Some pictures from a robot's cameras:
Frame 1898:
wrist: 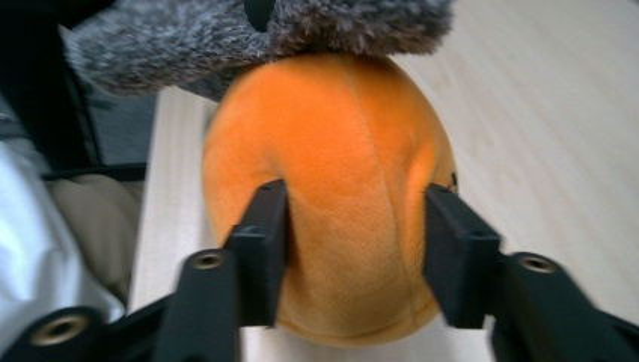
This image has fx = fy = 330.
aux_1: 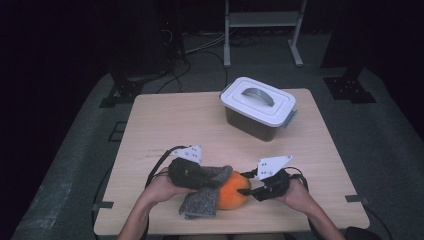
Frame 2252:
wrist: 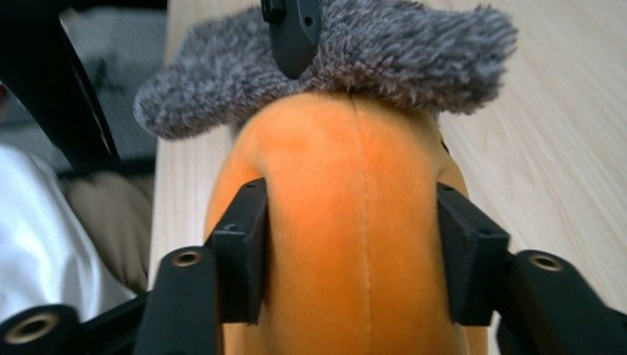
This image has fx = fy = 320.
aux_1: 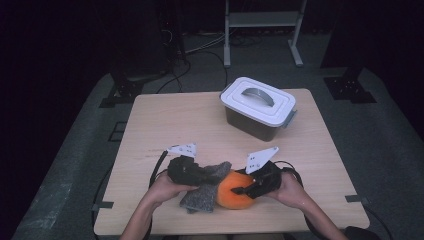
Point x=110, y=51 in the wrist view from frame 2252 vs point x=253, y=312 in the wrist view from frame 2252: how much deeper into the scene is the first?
about 121 cm
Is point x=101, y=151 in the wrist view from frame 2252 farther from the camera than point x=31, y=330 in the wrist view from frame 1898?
yes
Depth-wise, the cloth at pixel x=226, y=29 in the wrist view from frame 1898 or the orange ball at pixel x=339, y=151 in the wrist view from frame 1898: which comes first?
the orange ball
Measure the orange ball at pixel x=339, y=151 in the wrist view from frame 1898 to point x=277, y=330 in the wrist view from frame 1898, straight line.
about 12 cm
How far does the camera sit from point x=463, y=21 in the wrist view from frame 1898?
about 38 cm
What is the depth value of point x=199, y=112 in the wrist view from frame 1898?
about 26 cm
